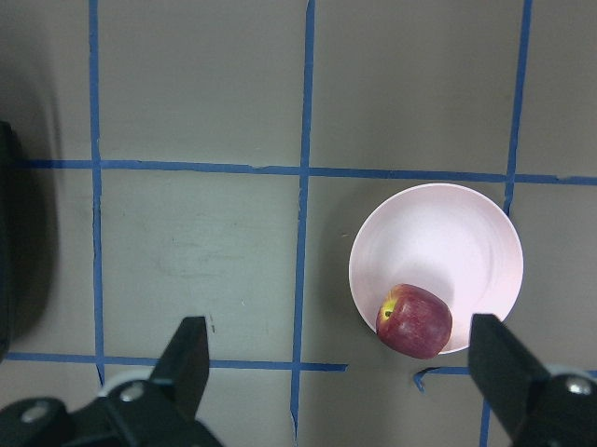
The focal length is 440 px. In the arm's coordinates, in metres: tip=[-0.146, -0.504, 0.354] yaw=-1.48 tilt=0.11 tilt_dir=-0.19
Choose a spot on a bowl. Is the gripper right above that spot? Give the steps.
Bowl: pixel (440, 237)
Going straight down, the gripper lands at: (313, 226)
Gap right in the picture ≈ 0.148 m
Gap up in the picture ≈ -0.016 m
Picture right, in the arm's axes = (cos(yaw), sin(yaw)) = (cos(-1.48), sin(-1.48)) = (0.091, -0.996)
Picture up, in the arm's axes = (-sin(yaw), cos(yaw)) = (0.996, 0.091)
Move = gap right × picture right + gap up × picture up = 0.148 × (0.091, -0.996) + (-0.016) × (0.996, 0.091) = (-0.002, -0.149) m
New position = tip + move = (-0.146, -0.504) + (-0.002, -0.149) = (-0.148, -0.653) m
Length of the move = √((-0.002)² + (-0.149)²) = 0.149 m
Lined up (within 0.02 m)? 0.149 ≥ 0.02, so no
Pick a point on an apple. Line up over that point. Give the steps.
Apple: pixel (413, 323)
Going straight down, the gripper lands at: (313, 226)
Gap right in the picture ≈ 0.100 m
Gap up in the picture ≈ -0.094 m
Picture right, in the arm's axes = (cos(yaw), sin(yaw)) = (cos(-1.48), sin(-1.48)) = (0.091, -0.996)
Picture up, in the arm's axes = (-sin(yaw), cos(yaw)) = (0.996, 0.091)
Move = gap right × picture right + gap up × picture up = 0.100 × (0.091, -0.996) + (-0.094) × (0.996, 0.091) = (-0.085, -0.108) m
New position = tip + move = (-0.146, -0.504) + (-0.085, -0.108) = (-0.231, -0.612) m
Length of the move = √((-0.085)² + (-0.108)²) = 0.137 m
Lined up before moving (within 0.02 m)? 0.137 ≥ 0.02, so no
